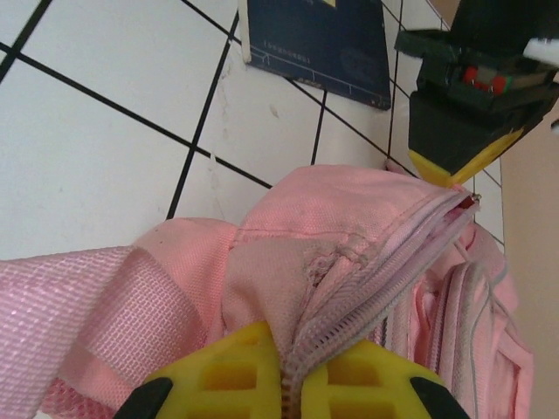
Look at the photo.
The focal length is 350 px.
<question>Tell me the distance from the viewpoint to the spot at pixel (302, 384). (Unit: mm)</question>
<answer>I'd say 61 mm.</answer>
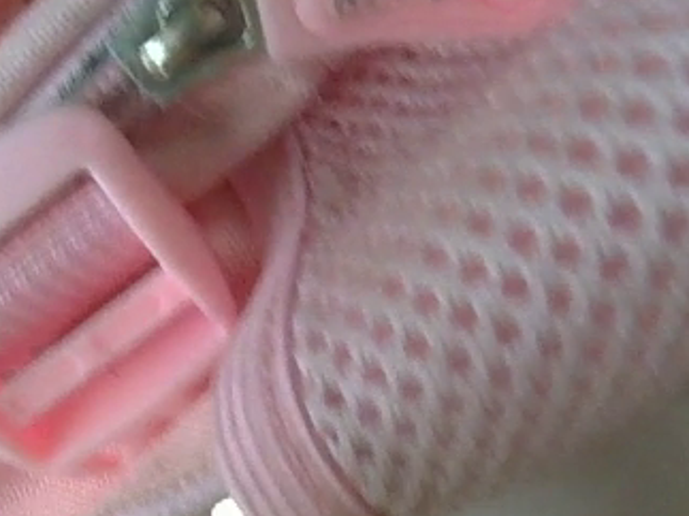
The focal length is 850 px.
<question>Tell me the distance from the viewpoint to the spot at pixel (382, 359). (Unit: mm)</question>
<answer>I'd say 68 mm.</answer>
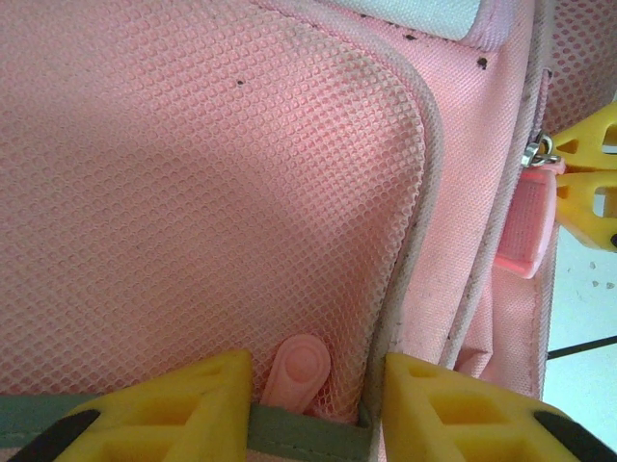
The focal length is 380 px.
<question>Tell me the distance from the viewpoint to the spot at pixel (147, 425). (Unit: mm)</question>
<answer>I'd say 60 mm.</answer>
